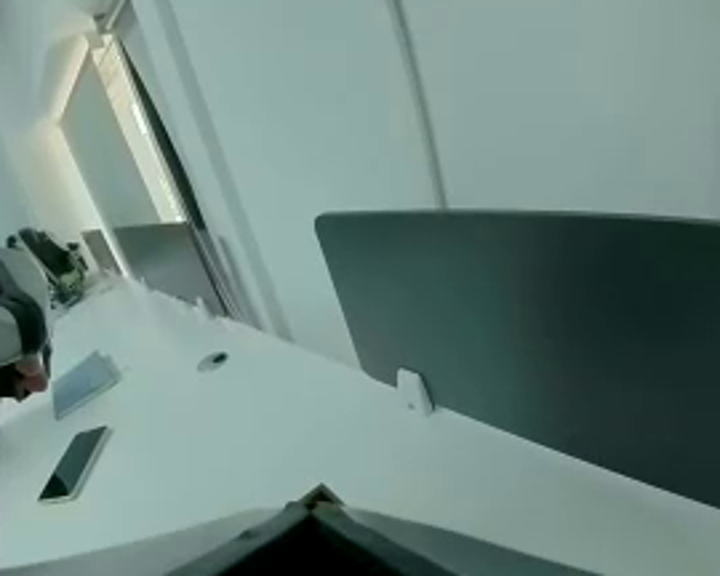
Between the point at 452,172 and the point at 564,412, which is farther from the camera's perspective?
the point at 452,172

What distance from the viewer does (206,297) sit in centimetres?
92.1

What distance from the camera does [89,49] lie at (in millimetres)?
1266

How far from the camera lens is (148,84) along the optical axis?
4.249 feet

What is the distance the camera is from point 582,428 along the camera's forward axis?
347 millimetres

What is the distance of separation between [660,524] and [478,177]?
38.5 cm

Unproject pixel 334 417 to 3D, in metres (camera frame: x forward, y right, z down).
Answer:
(0.526, -0.032, 0.175)

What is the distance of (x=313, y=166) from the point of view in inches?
23.70

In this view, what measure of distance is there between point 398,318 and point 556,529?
0.263 metres

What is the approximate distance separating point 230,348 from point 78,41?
146.8 centimetres

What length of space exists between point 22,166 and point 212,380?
2.579 metres

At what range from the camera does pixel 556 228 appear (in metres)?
0.277

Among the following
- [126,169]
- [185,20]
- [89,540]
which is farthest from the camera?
[126,169]

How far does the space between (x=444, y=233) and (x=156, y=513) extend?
0.473m

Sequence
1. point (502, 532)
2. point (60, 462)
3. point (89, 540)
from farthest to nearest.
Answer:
1. point (60, 462)
2. point (89, 540)
3. point (502, 532)

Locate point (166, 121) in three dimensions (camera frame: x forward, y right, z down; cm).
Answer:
(138.0, -73.1, -65.5)

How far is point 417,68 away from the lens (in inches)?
16.30

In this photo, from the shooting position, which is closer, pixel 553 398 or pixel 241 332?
pixel 553 398

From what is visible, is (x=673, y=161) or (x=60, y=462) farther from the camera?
(x=60, y=462)

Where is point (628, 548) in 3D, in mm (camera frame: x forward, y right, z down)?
(279, 238, 218)

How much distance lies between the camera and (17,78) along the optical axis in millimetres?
1892

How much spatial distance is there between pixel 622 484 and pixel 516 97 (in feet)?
1.255

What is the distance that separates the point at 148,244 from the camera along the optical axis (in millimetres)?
1067
